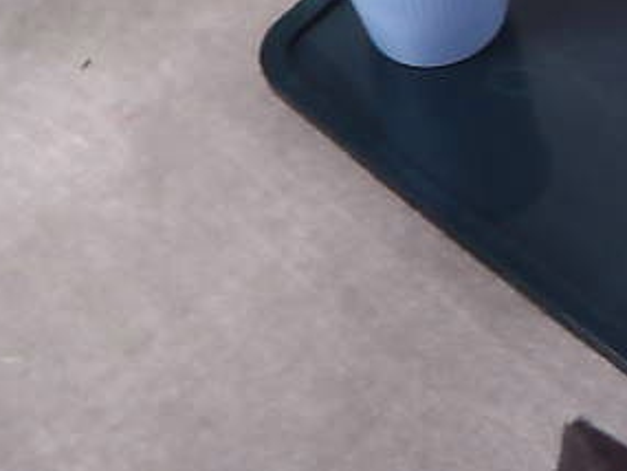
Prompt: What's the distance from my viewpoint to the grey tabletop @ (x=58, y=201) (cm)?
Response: Estimated at 42.0cm.

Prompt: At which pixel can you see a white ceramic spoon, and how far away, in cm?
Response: I don't see any white ceramic spoon in this image.

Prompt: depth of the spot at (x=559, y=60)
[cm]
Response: Roughly 39.3cm from the viewpoint.

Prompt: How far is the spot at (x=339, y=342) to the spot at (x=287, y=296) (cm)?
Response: Around 2.9cm, point to point.

